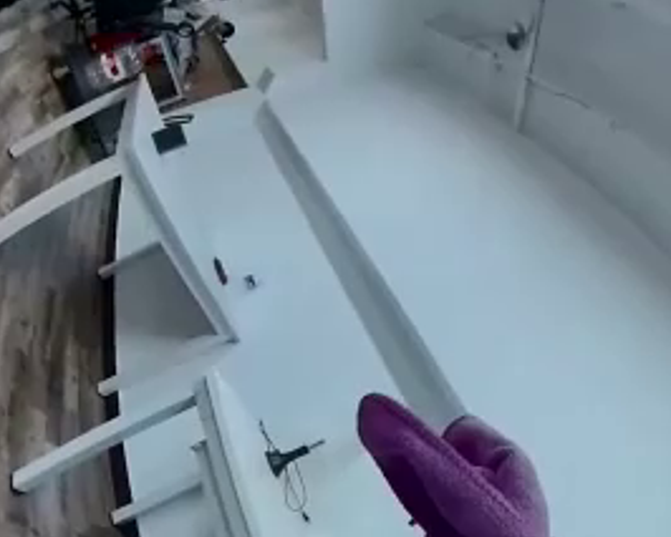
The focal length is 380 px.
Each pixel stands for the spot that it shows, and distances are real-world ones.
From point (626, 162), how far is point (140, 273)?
2866mm

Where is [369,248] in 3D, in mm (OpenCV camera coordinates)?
(162, -100, 1920)

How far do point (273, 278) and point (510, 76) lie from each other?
2226mm

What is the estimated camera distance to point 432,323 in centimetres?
152.8

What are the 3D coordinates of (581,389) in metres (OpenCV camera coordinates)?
(0.923, 0.407, 1.202)

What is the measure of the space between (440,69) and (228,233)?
2.541 metres

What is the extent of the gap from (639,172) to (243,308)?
224.9 centimetres

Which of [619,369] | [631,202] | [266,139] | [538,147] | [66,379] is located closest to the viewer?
[619,369]

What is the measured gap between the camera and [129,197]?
305.8 centimetres

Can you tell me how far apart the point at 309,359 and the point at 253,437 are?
2.019 ft

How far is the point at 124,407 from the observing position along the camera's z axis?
5.353ft

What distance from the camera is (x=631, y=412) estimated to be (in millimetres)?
1095

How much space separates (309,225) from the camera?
233.8cm

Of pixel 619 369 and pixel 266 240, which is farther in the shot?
pixel 266 240

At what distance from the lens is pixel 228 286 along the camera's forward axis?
6.782 ft

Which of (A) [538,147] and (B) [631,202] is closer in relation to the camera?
(B) [631,202]

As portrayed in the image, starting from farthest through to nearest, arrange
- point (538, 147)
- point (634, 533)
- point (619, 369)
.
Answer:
point (538, 147)
point (619, 369)
point (634, 533)

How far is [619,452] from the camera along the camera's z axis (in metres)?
0.994

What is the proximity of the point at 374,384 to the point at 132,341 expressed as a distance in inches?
50.48

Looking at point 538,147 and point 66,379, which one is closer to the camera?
point 66,379

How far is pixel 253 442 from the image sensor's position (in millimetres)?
1020

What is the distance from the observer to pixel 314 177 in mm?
2513

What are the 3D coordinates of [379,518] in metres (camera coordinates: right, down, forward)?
(0.119, 0.790, 1.043)
